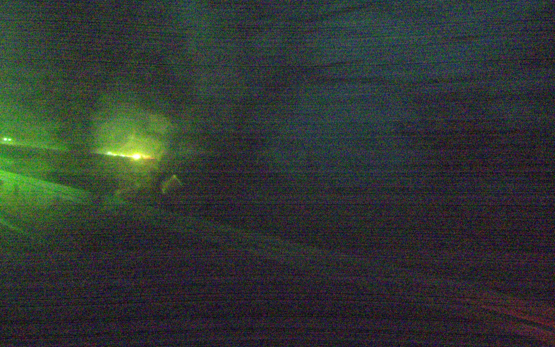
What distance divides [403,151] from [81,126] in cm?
1218

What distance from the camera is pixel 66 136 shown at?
12.3m

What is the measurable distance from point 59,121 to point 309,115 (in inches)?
445

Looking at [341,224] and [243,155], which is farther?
[341,224]

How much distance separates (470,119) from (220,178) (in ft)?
18.1

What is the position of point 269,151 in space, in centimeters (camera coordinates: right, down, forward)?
(-25, -76, 755)

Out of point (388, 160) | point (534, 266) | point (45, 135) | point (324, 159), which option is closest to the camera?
point (534, 266)

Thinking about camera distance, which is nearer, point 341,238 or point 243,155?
point 243,155

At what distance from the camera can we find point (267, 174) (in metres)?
8.34

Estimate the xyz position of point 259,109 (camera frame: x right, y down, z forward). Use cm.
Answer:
(-56, -198, 820)

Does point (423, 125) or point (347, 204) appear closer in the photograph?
point (423, 125)

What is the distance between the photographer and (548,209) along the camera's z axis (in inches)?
152

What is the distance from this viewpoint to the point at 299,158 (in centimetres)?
858

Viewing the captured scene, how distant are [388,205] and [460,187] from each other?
1.23m

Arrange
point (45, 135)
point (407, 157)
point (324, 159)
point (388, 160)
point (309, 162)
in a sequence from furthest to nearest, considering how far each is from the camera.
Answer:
point (45, 135) → point (309, 162) → point (324, 159) → point (388, 160) → point (407, 157)

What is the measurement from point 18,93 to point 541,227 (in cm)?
1879

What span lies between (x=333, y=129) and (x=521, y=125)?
3.83m

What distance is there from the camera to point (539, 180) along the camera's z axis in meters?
3.23

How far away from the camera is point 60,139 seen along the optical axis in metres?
11.9

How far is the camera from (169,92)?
8147mm

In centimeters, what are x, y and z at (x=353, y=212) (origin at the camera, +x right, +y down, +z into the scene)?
(1079, 432, 4104)

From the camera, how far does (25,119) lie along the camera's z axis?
1386 centimetres

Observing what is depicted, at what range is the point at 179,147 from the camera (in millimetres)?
8828
